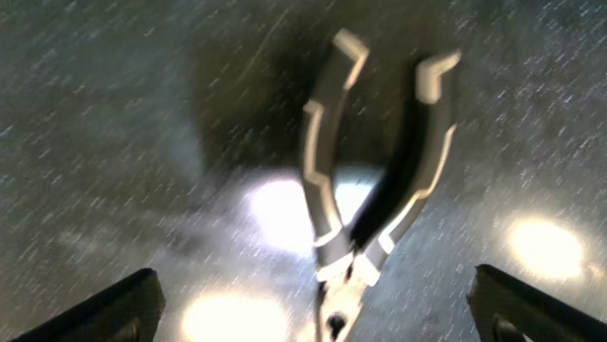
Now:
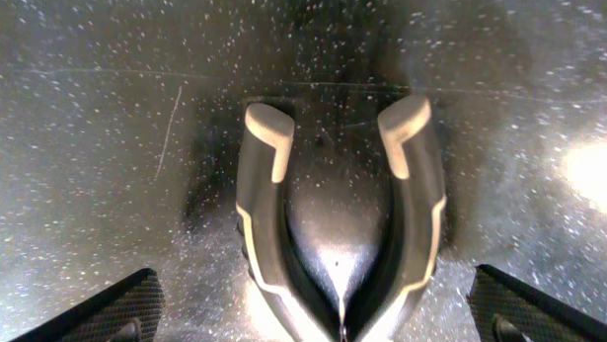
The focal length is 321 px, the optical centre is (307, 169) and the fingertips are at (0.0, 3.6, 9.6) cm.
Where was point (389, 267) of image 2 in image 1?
[403, 182]
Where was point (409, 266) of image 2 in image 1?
[423, 173]
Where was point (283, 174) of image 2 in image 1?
[353, 84]
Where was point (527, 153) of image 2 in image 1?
[504, 117]
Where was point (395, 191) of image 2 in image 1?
[418, 123]
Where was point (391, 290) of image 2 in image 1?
[404, 196]
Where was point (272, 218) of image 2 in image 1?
[338, 117]
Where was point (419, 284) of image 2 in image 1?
[426, 191]
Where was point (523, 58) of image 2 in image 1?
[512, 49]
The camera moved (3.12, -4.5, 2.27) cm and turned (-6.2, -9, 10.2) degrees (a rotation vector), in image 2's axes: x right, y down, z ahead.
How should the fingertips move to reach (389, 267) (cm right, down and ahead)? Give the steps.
Match in image 1: (403, 182)
Lens distortion: small
Without the rotation = (403, 182) rotated by (6.2, 9, -10.2) degrees = (459, 124)
Parallax in y = 124 - 267 = -143 px
Pixels from centre = 124 - 169 = -45 px
Depth = (focal length × move down - pixels from centre × move ahead) / parallax = (321 × (-4.5) - (-45) × 2.27) / (-143) = (-1444.5 - (-102.15)) / (-143) = -1342.35 / (-143) = 9.4 cm
Right of the camera = (x - centre x) × depth / focal length = (389 - 307) × 9.4 / 321 = 2.4 cm
Down from the camera = (y - centre y) × depth / focal length = (267 - 169) × 9.4 / 321 = 2.9 cm
From the fingertips = (right, down, depth) - fingertips = (2.4, 2.9, 9.4) - (0.0, 3.6, 9.6) = (2.4, -0.7, -0.2) cm
Would the fingertips close on that exact spot? maybe
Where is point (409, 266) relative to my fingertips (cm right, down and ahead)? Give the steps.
Match in image 1: (423, 173)
Lens distortion: small
Without the rotation = (423, 173) rotated by (6.2, 9, -10.2) degrees = (481, 110)
Parallax in y = 110 - 266 = -156 px
Pixels from centre = 110 - 169 = -59 px
Depth = (focal length × move down - pixels from centre × move ahead) / parallax = (321 × (-4.5) - (-59) × 2.27) / (-156) = (-1444.5 - (-133.93)) / (-156) = -1310.57 / (-156) = 8.4 cm
Right of the camera = (x - centre x) × depth / focal length = (409 - 307) × 8.4 / 321 = 2.7 cm
Down from the camera = (y - centre y) × depth / focal length = (266 - 169) × 8.4 / 321 = 2.5 cm
From the fingertips = (right, down, depth) - fingertips = (2.7, 2.5, 8.4) - (0.0, 3.6, 9.6) = (2.7, -1.1, -1.2) cm
Would the fingertips close on that exact spot? maybe
